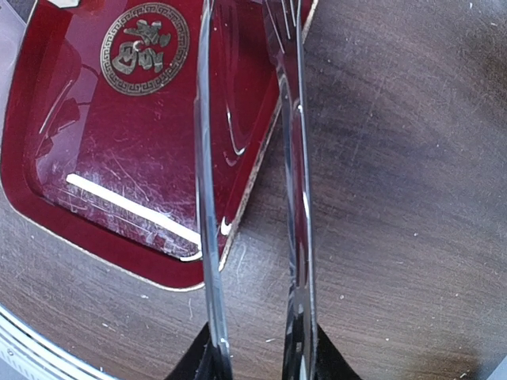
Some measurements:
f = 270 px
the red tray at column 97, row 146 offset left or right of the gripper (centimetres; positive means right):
-9
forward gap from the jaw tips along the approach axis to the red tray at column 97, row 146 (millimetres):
72
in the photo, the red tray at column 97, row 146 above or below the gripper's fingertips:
above
